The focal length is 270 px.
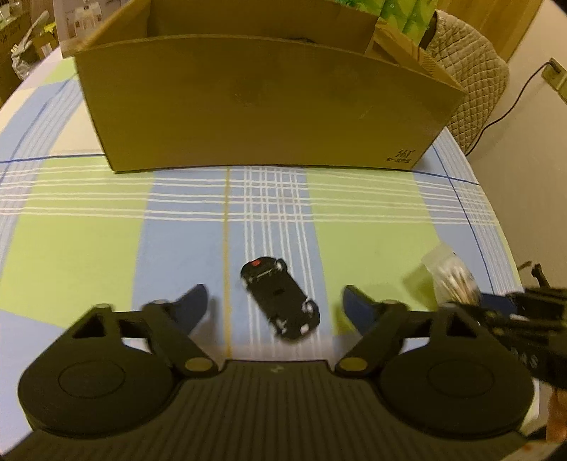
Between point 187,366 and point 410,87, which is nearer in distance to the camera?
point 187,366

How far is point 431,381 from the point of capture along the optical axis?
47 millimetres

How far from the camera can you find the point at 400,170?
295 mm

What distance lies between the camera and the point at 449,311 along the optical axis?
0.079 metres

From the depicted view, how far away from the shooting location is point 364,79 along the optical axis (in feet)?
0.561

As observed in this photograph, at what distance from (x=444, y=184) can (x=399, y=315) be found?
0.297m

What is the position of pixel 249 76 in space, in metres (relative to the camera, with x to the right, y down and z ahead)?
(-0.018, -0.100, 0.158)

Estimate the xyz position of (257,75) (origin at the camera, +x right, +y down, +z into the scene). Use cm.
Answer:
(-1.3, -10.1, 15.9)

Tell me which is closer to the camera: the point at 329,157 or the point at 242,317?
the point at 242,317

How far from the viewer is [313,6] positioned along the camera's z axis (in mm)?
268

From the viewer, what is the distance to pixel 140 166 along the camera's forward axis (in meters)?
0.216

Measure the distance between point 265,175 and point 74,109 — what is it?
275 millimetres

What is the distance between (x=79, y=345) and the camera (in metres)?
0.055

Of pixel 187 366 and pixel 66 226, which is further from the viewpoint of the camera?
pixel 66 226

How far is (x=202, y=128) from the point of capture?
194 mm

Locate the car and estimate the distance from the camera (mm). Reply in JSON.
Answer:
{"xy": [279, 298], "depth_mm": 170}

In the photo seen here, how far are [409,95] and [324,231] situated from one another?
144 mm

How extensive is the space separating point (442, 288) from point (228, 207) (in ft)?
0.622
